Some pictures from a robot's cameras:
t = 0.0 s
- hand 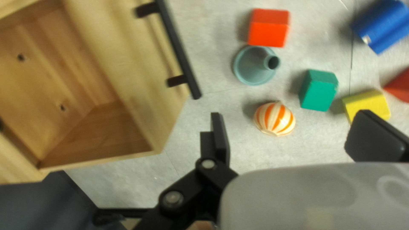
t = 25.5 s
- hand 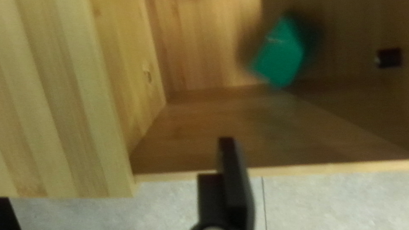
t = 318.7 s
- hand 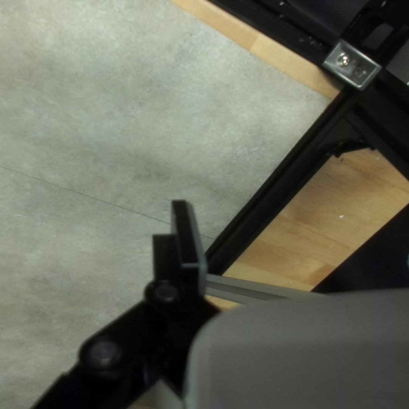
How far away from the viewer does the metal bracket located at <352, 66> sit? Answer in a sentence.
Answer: That's 294mm.
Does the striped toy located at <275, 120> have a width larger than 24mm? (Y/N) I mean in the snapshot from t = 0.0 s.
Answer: Y
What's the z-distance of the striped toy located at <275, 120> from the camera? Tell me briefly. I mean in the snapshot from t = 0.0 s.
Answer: 290mm from the camera.
